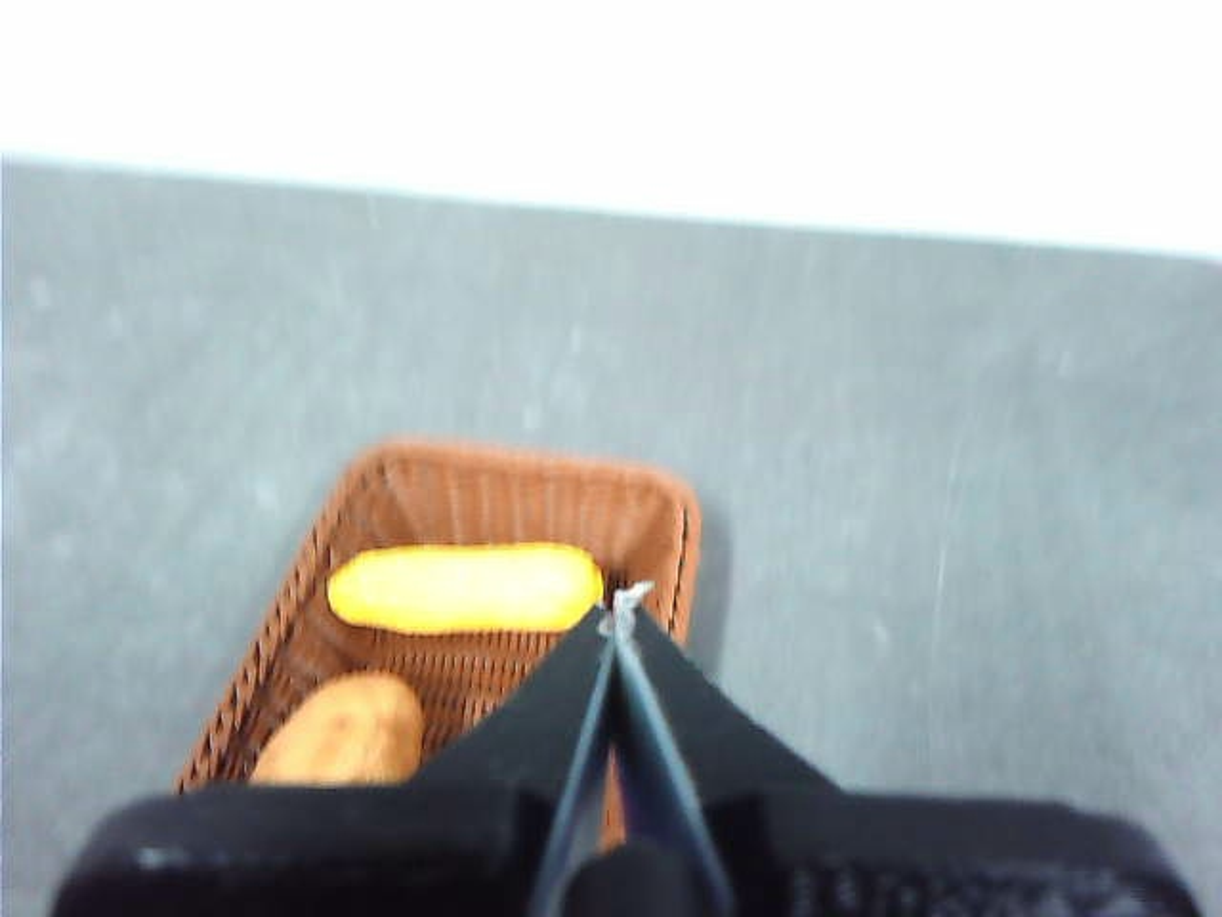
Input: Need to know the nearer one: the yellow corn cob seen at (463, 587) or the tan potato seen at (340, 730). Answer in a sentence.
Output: Between the yellow corn cob seen at (463, 587) and the tan potato seen at (340, 730), the one that comes first in depth is the tan potato.
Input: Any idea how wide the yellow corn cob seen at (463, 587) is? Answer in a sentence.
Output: Side to side, the width of the yellow corn cob seen at (463, 587) is about 4.2cm.
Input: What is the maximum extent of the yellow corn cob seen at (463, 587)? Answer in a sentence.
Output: Judging from the image, the yellow corn cob seen at (463, 587) is about 13.3cm long.
